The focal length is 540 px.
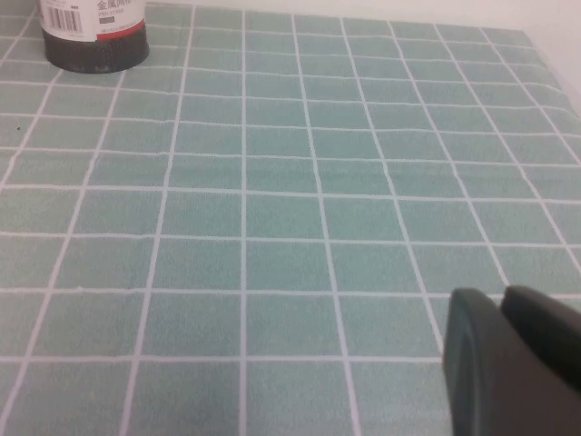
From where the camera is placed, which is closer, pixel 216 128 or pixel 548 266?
pixel 548 266

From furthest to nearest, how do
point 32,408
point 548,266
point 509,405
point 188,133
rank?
point 188,133 > point 548,266 > point 32,408 > point 509,405

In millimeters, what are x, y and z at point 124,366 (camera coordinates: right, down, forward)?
(-63, 57, 219)

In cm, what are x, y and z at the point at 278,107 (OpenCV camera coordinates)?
(-0.3, -8.1, 37.8)

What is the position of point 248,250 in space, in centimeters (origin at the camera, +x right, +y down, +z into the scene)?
(-1.7, 1.3, 27.3)

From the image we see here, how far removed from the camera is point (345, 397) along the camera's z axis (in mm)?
217

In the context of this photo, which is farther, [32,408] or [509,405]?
[32,408]

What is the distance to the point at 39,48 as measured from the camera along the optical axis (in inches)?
16.51

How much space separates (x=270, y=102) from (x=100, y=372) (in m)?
0.230

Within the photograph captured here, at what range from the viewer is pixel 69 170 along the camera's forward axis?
311 mm

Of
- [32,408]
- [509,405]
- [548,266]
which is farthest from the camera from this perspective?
[548,266]

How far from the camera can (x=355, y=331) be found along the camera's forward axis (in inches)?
9.49

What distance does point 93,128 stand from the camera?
1.131 feet

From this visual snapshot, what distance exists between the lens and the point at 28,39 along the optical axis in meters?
0.427

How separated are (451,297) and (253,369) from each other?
0.092 m

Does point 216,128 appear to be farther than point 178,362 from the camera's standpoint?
Yes

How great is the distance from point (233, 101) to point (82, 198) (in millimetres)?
134

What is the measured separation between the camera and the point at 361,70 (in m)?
0.429

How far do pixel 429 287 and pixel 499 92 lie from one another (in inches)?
9.00

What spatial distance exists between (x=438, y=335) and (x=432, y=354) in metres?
0.012

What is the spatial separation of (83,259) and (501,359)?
0.217 m

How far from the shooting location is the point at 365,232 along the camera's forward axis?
29.0 centimetres

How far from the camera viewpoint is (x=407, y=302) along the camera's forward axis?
0.840 ft
